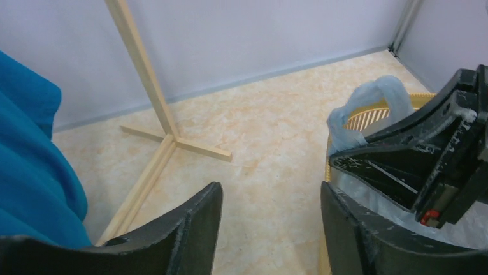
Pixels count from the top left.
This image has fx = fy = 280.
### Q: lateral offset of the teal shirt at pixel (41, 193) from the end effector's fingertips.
left 27.7 cm

